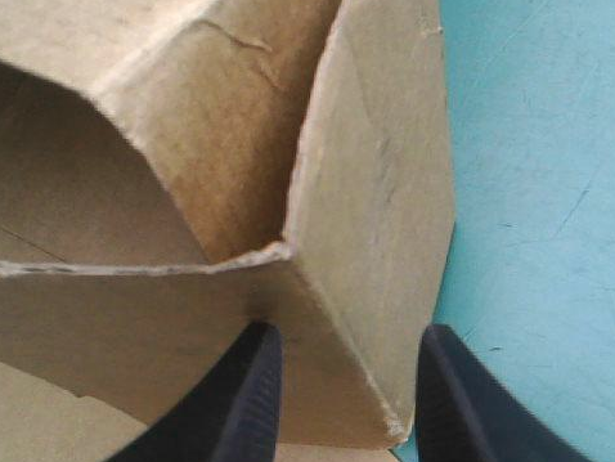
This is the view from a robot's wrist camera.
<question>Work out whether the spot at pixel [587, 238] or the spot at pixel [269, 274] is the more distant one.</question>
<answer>The spot at pixel [587, 238] is further.</answer>
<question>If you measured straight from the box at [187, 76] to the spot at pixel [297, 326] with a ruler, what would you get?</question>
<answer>About 5.3 centimetres apart.</answer>
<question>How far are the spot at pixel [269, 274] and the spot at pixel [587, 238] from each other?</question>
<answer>They're about 21.2 centimetres apart.</answer>
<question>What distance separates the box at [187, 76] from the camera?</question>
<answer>Somewhere near 10.6 centimetres.</answer>
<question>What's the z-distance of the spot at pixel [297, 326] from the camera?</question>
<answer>Around 12.8 centimetres.</answer>
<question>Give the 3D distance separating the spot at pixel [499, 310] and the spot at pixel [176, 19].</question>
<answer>About 21.4 centimetres, straight-line.</answer>
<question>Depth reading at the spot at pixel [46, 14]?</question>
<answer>Maybe 10.9 centimetres.</answer>
